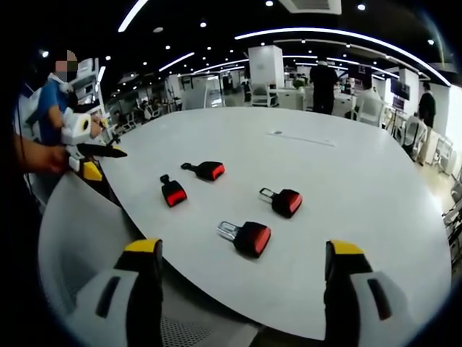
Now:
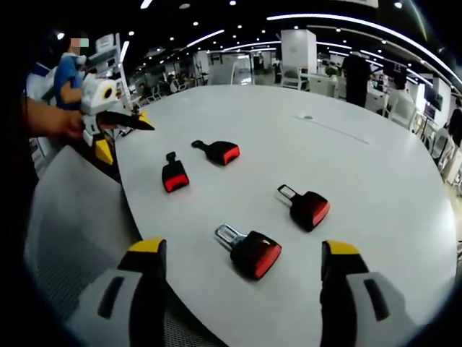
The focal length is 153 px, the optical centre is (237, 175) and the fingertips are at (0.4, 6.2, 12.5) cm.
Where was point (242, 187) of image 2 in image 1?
[231, 195]
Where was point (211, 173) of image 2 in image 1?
[203, 188]
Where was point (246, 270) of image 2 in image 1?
[247, 250]
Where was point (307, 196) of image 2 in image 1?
[283, 193]
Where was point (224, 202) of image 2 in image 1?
[219, 207]
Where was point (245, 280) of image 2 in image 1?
[247, 259]
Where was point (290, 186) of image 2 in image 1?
[269, 188]
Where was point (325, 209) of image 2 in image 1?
[299, 199]
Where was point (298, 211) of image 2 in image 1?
[278, 204]
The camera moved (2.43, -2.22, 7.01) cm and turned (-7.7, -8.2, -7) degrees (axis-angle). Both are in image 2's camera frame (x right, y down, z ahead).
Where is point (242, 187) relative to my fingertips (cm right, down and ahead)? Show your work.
Match in image 1: (231, 195)
Lens distortion: small
With the camera's turn undone = (231, 195) rotated by (7.7, 8.2, 7) degrees = (252, 175)
Shift in y = 175 - 187 = -12 px
Pixels from centre = 175 - 175 = 0 px
Depth = (focal length * move down - pixels from centre * move ahead) / shift = (153 * (-2.22) - 0 * 7.01) / (-12) = (-339.66 - 0) / (-12) = -339.66 / (-12) = 28.3 cm
Right of the camera = (x - centre x) * depth / focal length = (242 - 237) * 28.3 / 153 = 0.9 cm
Down from the camera = (y - centre y) * depth / focal length = (187 - 175) * 28.3 / 153 = 2.2 cm
Offset = (right, down, depth) - fingertips = (0.9, 2.2, 28.3) - (0.4, 6.2, 12.5) = (0.5, -4.0, 15.8) cm
Between the fingers? no
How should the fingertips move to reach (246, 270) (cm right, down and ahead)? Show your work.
Match in image 1: (247, 250)
Lens distortion: too large to triangulate
Depth by eye ~ 15.3 cm
Right of the camera ~ 1.1 cm
Down from the camera ~ 11.1 cm
Offset = (right, down, depth) - fingertips = (1.1, 11.1, 15.3) - (0.4, 6.2, 12.5) = (0.7, 4.9, 2.8) cm
Between the fingers? no
